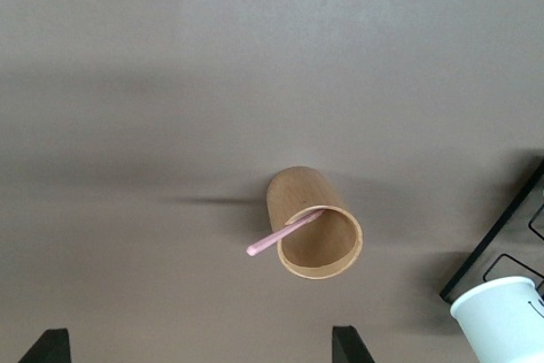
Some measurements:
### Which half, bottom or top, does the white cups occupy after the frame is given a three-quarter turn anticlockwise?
bottom

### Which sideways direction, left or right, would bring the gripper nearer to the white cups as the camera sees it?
right

